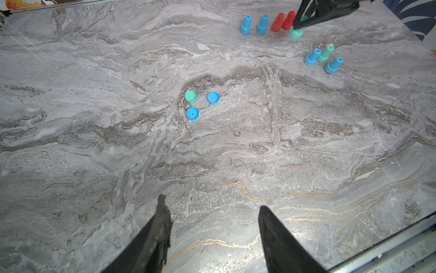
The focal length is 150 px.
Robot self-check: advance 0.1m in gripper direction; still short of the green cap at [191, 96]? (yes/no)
Yes

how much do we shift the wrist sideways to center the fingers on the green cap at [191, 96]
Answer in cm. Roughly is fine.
Left by 5cm

